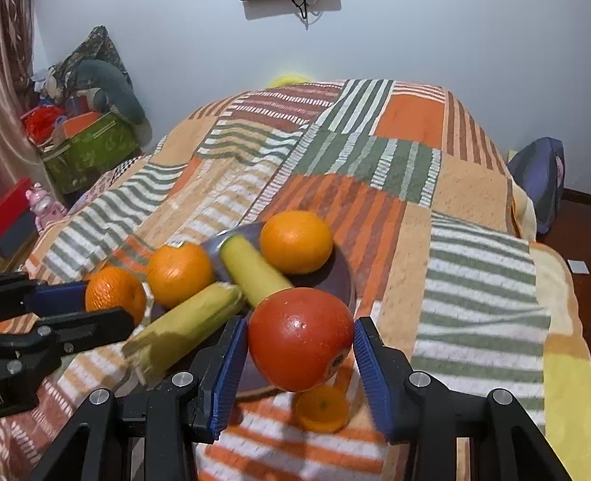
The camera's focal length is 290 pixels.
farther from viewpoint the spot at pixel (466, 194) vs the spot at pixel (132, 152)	spot at pixel (132, 152)
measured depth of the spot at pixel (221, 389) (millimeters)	73
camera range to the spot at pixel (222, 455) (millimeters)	149
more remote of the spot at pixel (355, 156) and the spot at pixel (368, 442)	spot at pixel (355, 156)
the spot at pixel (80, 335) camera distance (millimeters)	95
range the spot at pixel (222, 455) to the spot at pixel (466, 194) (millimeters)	408
